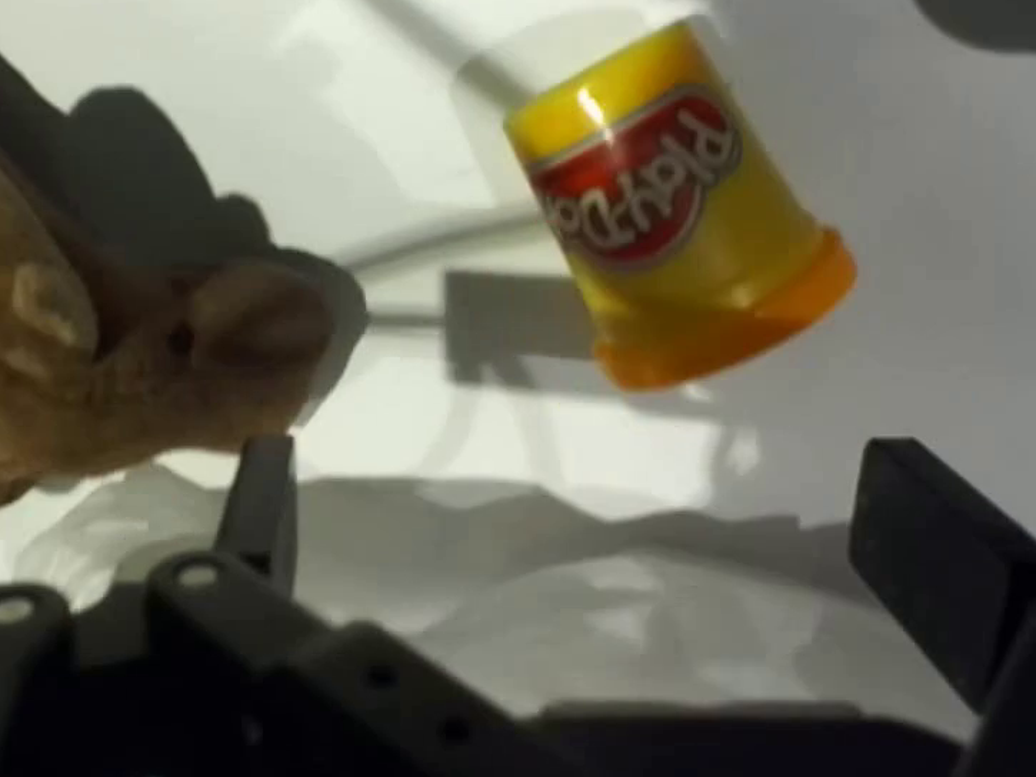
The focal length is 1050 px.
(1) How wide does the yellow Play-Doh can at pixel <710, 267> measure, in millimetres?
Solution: 39 mm
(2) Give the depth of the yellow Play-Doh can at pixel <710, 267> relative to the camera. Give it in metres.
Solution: 0.180 m
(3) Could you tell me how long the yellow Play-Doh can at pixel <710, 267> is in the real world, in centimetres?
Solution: 5.8 cm
